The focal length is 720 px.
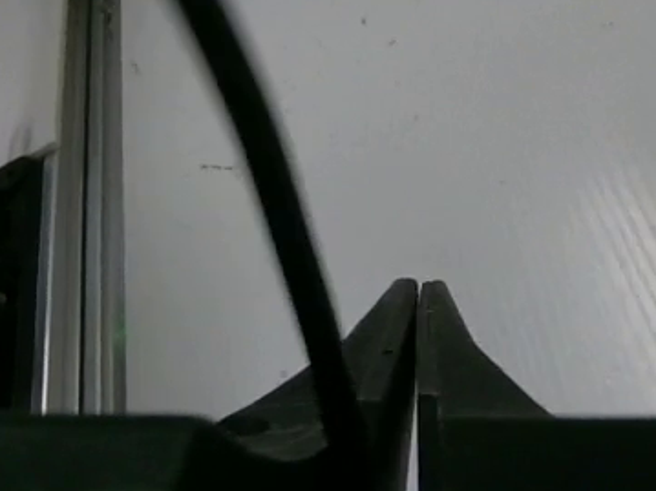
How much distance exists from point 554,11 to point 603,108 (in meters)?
0.062

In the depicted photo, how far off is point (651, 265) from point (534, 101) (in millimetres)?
94

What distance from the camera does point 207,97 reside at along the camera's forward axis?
418mm

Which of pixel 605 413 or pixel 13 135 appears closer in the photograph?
pixel 605 413

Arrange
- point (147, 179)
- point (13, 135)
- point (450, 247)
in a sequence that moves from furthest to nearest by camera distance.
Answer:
point (13, 135) > point (147, 179) > point (450, 247)

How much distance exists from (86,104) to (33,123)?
0.108ft

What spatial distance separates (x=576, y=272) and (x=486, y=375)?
190 mm

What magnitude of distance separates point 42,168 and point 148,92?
0.256ft

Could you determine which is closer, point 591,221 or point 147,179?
point 591,221

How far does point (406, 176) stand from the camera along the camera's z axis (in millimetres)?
326

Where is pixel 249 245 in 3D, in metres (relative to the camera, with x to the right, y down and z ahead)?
(-0.037, 0.000, 0.358)

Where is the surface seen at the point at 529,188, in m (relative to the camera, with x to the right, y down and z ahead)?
(0.084, -0.024, 0.291)

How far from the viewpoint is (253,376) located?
12.85 inches

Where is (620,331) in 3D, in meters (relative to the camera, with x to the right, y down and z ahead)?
(0.106, 0.032, 0.250)

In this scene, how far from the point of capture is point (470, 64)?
0.332 metres

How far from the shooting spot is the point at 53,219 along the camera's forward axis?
0.430m

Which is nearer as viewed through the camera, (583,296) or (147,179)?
(583,296)

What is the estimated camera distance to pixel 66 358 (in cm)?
39.5

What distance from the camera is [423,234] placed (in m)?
0.309

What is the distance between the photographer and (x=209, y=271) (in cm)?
36.5

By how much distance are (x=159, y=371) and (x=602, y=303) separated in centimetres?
20.7

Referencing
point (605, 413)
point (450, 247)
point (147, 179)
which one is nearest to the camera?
point (605, 413)

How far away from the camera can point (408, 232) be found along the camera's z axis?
314mm
